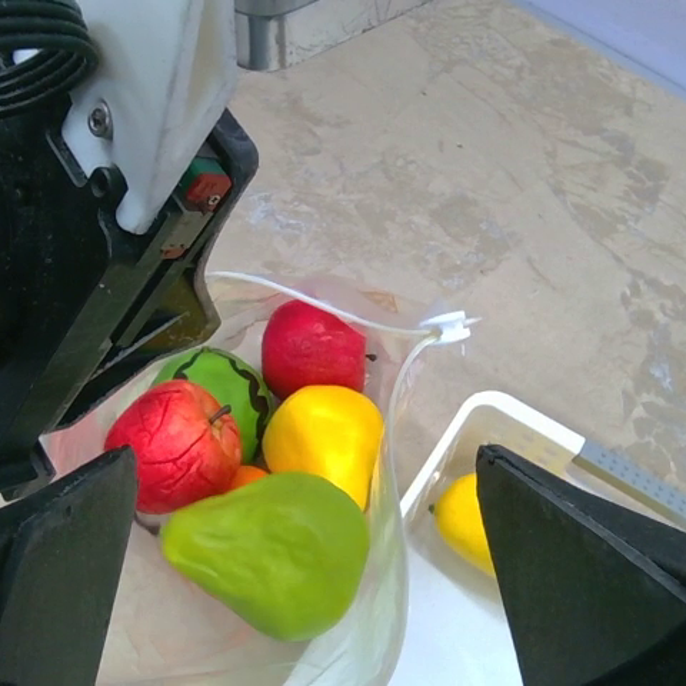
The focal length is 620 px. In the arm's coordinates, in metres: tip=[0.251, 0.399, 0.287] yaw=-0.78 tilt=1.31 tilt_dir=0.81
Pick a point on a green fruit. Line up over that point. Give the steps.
Green fruit: pixel (266, 543)
Spot straight below the gripper: (327, 564)
Offset right in the picture ≈ -0.025 m
Offset up in the picture ≈ 0.007 m
Picture right, in the arm's axes = (cos(yaw), sin(yaw)) = (cos(-0.78), sin(-0.78)) = (0.711, -0.703)
Picture up, in the arm's axes = (-sin(yaw), cos(yaw)) = (0.703, 0.711)
Move = offset right × picture right + offset up × picture up = -0.025 × (0.711, -0.703) + 0.007 × (0.703, 0.711) = (-0.013, 0.023) m
Target = tip + move = (0.251, 0.399) + (-0.013, 0.023) = (0.238, 0.422) m
Length of the move = √((-0.013)² + 0.023²) = 0.026 m
Lined up to begin with (within 0.02 m)? 0.026 ≥ 0.02, so no
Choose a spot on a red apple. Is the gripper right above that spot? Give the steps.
Red apple: pixel (313, 349)
Spot straight below the gripper: (327, 564)
Offset right in the picture ≈ -0.008 m
Offset up in the picture ≈ 0.132 m
Picture right, in the arm's axes = (cos(yaw), sin(yaw)) = (cos(-0.78), sin(-0.78)) = (0.711, -0.703)
Picture up, in the arm's axes = (-sin(yaw), cos(yaw)) = (0.703, 0.711)
Move = offset right × picture right + offset up × picture up = -0.008 × (0.711, -0.703) + 0.132 × (0.703, 0.711) = (0.087, 0.099) m
Target = tip + move = (0.251, 0.399) + (0.087, 0.099) = (0.338, 0.498) m
Length of the move = √(0.087² + 0.099²) = 0.132 m
Lined up (within 0.02 m)? 0.132 ≥ 0.02, so no
